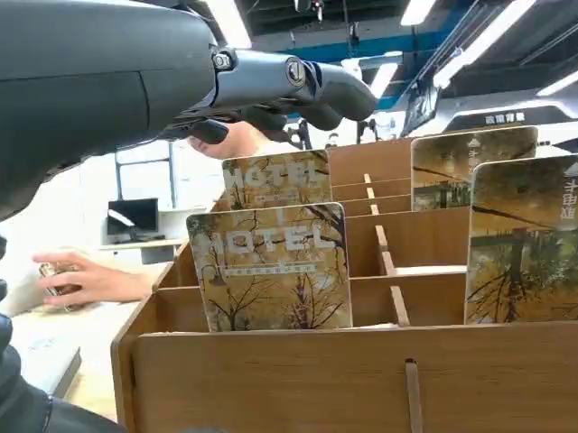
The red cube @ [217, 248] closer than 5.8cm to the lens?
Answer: I don't see a red cube.
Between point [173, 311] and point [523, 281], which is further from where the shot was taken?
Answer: Point [173, 311]
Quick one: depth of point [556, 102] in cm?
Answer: 196.7cm
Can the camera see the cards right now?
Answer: Yes
